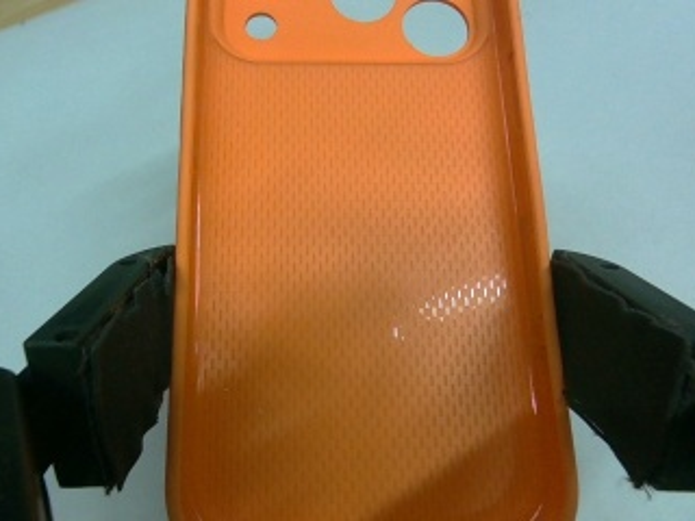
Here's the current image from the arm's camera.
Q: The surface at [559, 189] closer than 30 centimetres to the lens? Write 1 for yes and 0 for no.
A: 1
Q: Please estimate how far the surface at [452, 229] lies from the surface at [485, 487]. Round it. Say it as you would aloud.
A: Five centimetres
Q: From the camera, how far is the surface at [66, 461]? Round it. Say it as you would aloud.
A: Six centimetres
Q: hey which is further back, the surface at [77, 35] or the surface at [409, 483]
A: The surface at [77, 35]
